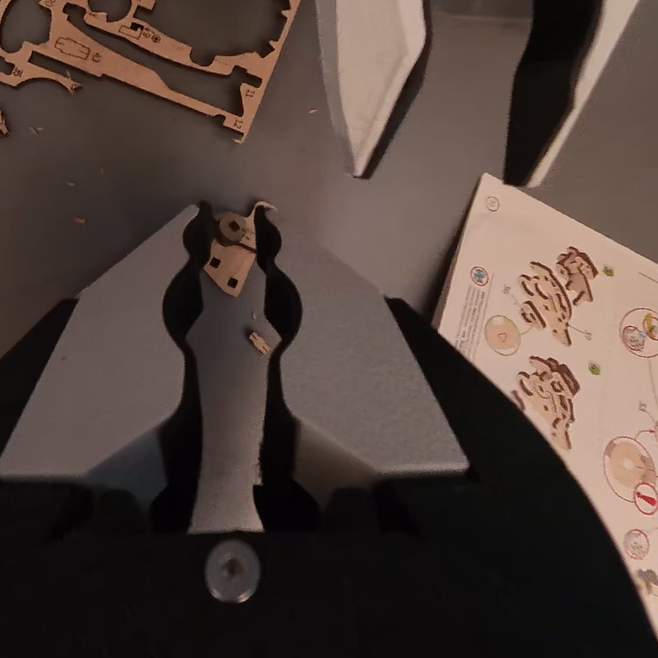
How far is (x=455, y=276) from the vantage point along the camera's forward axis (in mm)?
194

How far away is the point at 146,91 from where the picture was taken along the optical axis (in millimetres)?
153

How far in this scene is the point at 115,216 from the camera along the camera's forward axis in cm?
15.6

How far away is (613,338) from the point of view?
8.50 inches

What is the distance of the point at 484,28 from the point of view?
20.3cm

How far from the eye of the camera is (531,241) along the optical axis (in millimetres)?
209

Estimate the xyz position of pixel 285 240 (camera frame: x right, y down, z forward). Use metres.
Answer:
(-0.011, -0.023, 0.113)

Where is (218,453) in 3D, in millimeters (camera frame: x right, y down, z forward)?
(-41, 43, 173)

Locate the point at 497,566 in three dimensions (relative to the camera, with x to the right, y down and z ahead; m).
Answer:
(0.018, 0.026, 0.065)

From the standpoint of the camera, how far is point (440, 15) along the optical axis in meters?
0.195

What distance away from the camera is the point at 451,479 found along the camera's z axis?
2.85 inches

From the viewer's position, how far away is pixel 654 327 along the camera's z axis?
0.225 meters

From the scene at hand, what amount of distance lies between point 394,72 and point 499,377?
0.444 ft
